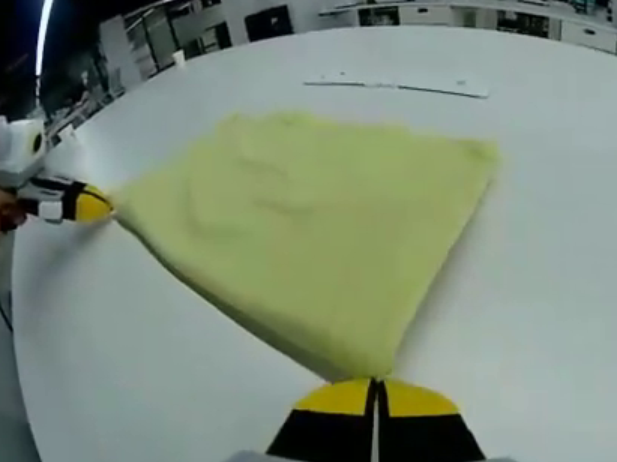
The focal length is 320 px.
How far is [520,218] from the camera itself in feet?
0.568

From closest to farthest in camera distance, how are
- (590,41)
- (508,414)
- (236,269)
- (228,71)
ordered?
(508,414) → (236,269) → (228,71) → (590,41)

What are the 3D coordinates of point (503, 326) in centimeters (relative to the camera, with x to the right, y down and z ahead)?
(9.4, 4.8, 12.9)

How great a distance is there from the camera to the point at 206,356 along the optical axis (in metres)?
0.167

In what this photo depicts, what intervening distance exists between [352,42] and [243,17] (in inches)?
101.57

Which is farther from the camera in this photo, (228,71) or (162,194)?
(228,71)

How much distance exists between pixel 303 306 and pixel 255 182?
142 mm

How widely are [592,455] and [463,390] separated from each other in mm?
73

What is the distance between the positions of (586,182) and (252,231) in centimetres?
26.2

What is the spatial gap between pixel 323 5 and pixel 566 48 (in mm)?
2504

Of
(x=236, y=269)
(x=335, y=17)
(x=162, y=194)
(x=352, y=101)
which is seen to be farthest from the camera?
(x=335, y=17)

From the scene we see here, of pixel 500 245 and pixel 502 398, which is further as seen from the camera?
pixel 500 245

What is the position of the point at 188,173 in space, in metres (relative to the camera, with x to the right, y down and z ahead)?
(-0.135, -0.063, 0.329)

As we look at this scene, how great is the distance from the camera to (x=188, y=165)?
34.5 cm

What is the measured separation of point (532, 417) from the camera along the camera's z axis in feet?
0.304

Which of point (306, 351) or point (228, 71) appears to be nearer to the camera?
point (306, 351)

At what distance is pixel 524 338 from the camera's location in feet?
0.394

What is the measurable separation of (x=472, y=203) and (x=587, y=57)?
0.625 metres

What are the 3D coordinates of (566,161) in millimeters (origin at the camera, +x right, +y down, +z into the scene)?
(215, -62, 197)

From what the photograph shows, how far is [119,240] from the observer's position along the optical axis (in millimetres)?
285

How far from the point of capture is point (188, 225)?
255 mm

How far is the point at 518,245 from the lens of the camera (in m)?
0.159

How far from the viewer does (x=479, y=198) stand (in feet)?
0.633
